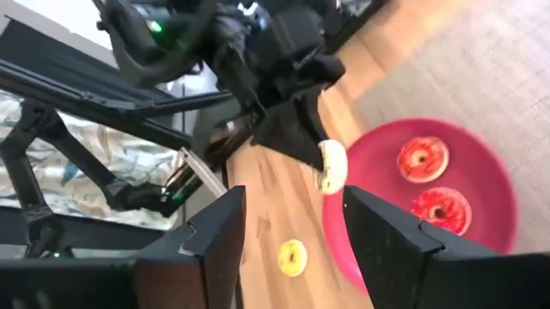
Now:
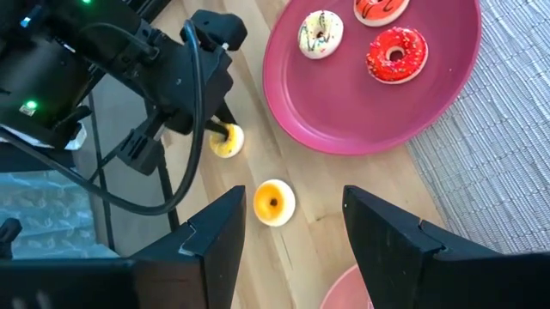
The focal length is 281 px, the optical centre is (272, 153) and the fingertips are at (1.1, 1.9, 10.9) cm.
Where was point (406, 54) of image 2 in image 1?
[449, 216]
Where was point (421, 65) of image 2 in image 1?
[463, 229]
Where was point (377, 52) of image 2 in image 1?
[421, 210]
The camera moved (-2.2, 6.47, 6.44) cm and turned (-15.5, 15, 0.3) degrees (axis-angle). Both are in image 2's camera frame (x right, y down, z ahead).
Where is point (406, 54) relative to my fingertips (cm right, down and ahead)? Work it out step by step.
Match in image 1: (449, 216)
Lens distortion: small
Without the rotation = (449, 216) rotated by (15.5, -15, -0.3) degrees = (356, 135)
Shift in y = 135 - 54 = 81 px
Pixels from centre = 135 - 153 = -18 px
Depth = (focal length × move down - pixels from centre × move ahead) / shift = (281 × 6.47 - (-18) × 6.44) / 81 = (1818.07 - (-115.92)) / 81 = 1933.99 / 81 = 23.9 cm
Right of the camera ≈ 11.6 cm
Down from the camera ≈ -8.5 cm
From the fingertips = (right, down, depth) - fingertips = (11.6, -8.5, 23.9) - (1.1, 1.9, 10.9) = (10.5, -10.4, 13.0) cm
Between the fingers? no
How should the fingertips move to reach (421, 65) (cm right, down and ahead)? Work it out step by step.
Match in image 1: (463, 229)
Lens distortion: small
Without the rotation = (463, 229) rotated by (15.5, -15, -0.3) degrees = (366, 146)
Shift in y = 146 - 65 = 81 px
Pixels from centre = 146 - 153 = -7 px
Depth = (focal length × move down - pixels from centre × move ahead) / shift = (281 × 6.47 - (-7) × 6.44) / 81 = (1818.07 - (-45.08)) / 81 = 1863.15 / 81 = 23.0 cm
Right of the camera ≈ 12.3 cm
Down from the camera ≈ -7.3 cm
From the fingertips = (right, down, depth) - fingertips = (12.3, -7.3, 23.0) - (1.1, 1.9, 10.9) = (11.2, -9.2, 12.1) cm
Between the fingers? no
